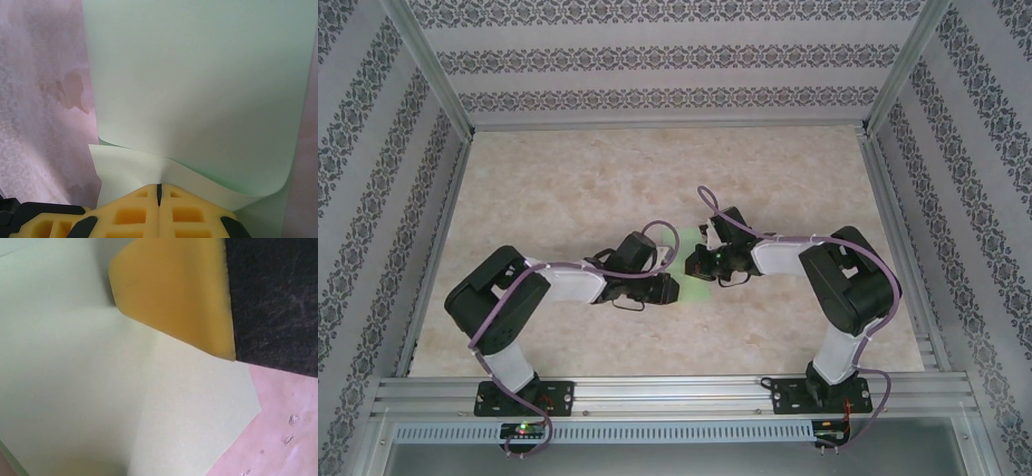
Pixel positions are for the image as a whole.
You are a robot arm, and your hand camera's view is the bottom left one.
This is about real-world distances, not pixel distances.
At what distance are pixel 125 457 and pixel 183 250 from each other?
2.47 inches

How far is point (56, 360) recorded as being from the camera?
80mm

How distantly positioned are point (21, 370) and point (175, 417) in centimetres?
5.6

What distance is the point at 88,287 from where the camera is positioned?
87 mm

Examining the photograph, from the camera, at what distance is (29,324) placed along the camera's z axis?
76mm

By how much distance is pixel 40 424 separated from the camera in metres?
0.076

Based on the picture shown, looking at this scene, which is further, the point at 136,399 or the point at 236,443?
the point at 236,443

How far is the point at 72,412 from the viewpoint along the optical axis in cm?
8.2

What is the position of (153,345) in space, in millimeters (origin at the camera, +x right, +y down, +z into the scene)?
(-2, -4, 102)

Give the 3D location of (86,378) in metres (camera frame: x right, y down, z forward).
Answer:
(-0.021, 0.006, 0.085)

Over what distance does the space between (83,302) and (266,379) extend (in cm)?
9.7

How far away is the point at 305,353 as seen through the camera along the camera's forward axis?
63 millimetres

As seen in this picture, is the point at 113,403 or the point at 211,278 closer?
the point at 211,278

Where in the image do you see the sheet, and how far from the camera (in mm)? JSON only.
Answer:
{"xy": [63, 349], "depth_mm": 81}

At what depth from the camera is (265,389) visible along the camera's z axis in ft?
0.476

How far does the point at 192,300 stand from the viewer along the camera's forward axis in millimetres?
66

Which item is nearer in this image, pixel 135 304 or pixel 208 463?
pixel 135 304

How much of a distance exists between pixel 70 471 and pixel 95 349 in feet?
0.116
